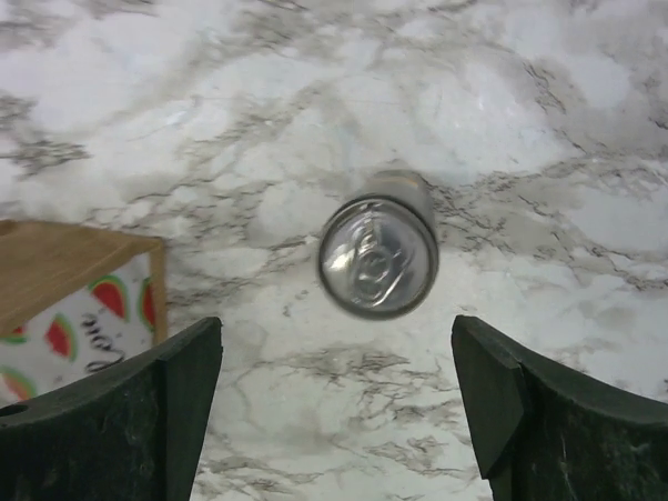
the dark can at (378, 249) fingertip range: 4.9 centimeters
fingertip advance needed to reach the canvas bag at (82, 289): 9.7 centimeters
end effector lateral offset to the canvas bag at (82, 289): 17.7 centimeters to the left
